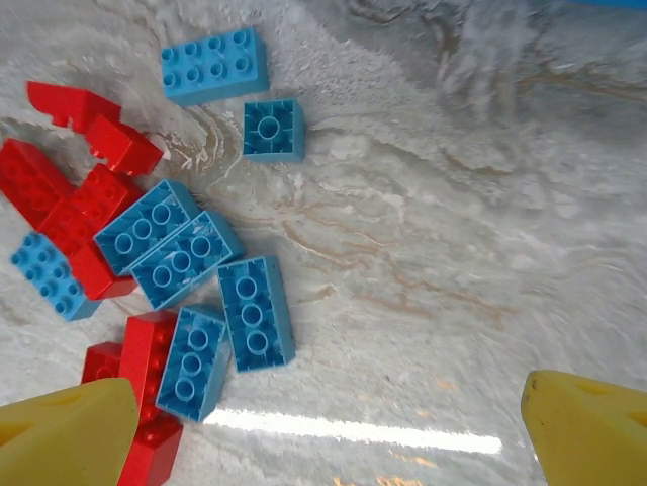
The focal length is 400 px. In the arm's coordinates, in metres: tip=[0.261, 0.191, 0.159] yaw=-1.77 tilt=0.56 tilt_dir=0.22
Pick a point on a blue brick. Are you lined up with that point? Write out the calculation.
Blue brick: pixel (257, 312)
Spot straight below the gripper: (387, 317)
Gap right in the picture ~ -0.076 m
Gap up in the picture ~ 0.004 m
Picture right, in the arm's axes = (cos(yaw), sin(yaw)) = (cos(-1.77), sin(-1.77)) = (-0.198, -0.980)
Picture up, in the arm's axes = (-sin(yaw), cos(yaw)) = (0.980, -0.198)
Move = gap right * picture right + gap up * picture up = -0.076 * (-0.198, -0.980) + 0.004 * (0.980, -0.198) = (0.019, 0.074) m
Goal = tip + move = (0.261, 0.191) + (0.019, 0.074) = (0.280, 0.265) m
Distance to move = sqrt(0.019**2 + 0.074**2) = 0.076 m
Lined up (within 0.02 m)? 0.076 >= 0.02, so no
